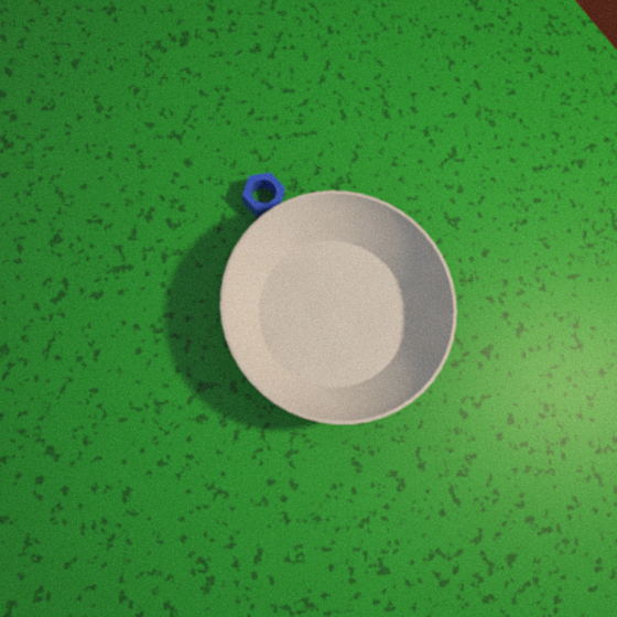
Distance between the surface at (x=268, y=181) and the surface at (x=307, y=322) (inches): 3.0
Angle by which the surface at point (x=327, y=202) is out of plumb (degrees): 31
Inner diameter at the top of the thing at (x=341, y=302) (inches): 4.2
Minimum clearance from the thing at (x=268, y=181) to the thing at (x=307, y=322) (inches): 0.6
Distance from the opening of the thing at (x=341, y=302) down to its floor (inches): 0.9
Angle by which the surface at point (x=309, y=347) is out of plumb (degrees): 90
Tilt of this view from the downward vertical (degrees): 14
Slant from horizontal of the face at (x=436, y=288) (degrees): 55
